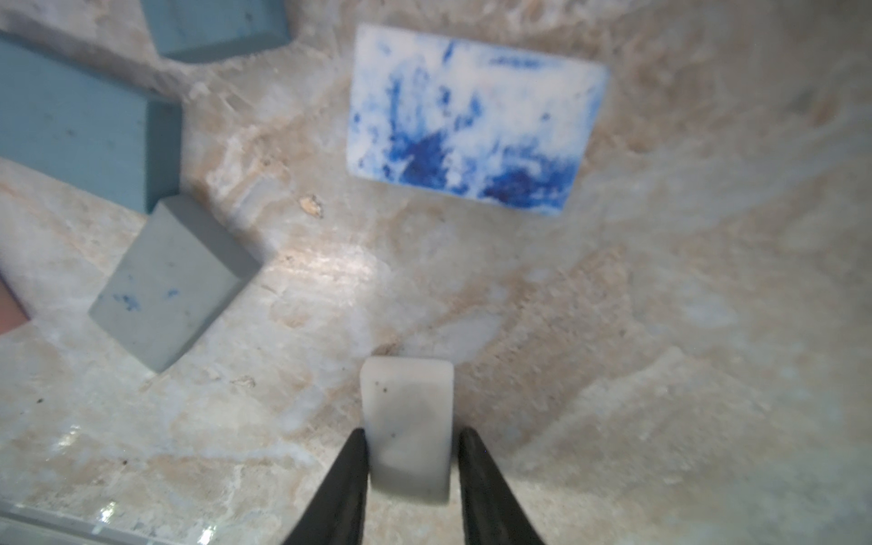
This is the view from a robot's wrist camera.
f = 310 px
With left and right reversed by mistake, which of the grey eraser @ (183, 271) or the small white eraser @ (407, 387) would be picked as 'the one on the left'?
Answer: the small white eraser
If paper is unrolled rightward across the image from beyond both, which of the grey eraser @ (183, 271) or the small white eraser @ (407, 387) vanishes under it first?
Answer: the grey eraser
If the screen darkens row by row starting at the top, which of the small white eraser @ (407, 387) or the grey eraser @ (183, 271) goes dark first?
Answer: the grey eraser
